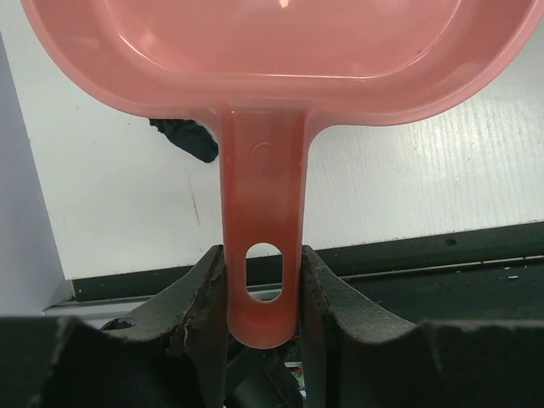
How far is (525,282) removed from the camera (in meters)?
0.328

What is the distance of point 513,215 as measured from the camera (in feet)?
1.058

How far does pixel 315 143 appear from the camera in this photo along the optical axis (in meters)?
0.361

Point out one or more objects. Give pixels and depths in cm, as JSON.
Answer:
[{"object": "pink dustpan", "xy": [287, 51], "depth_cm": 12.6}]

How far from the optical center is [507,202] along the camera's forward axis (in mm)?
322

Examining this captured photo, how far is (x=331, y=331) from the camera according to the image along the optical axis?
0.068m

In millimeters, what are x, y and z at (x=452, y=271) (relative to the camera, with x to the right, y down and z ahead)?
(169, 63, 345)

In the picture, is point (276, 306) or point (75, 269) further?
point (75, 269)

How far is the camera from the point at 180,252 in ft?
1.378

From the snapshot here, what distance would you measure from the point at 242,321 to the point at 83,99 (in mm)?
404

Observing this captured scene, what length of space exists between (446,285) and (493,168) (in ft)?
0.374

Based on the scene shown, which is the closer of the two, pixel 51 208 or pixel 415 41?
pixel 415 41

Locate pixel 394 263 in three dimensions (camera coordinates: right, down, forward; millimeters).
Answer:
(120, 58, 359)

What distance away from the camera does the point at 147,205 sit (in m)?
0.423

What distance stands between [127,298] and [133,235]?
0.278 ft

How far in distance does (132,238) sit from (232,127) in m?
0.375

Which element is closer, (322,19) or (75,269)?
(322,19)

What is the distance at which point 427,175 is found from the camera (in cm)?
33.7
